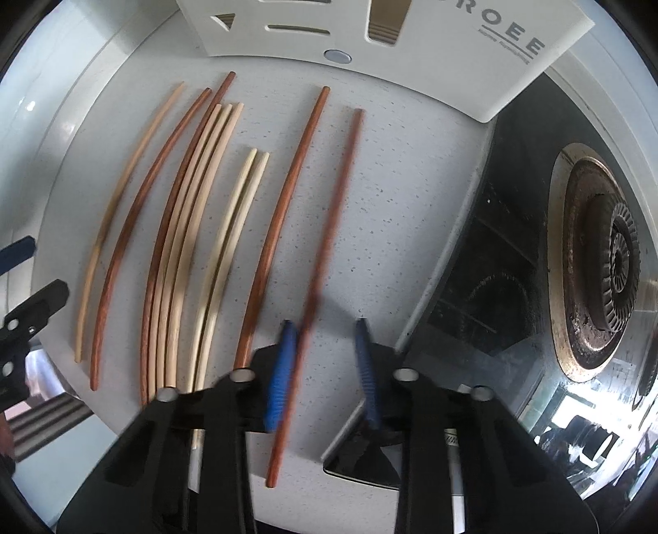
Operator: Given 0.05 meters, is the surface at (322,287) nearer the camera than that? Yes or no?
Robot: No
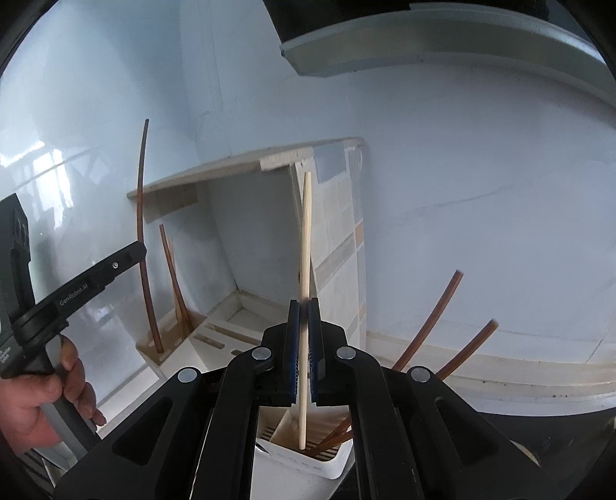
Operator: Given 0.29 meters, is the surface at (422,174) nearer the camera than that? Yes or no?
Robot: Yes
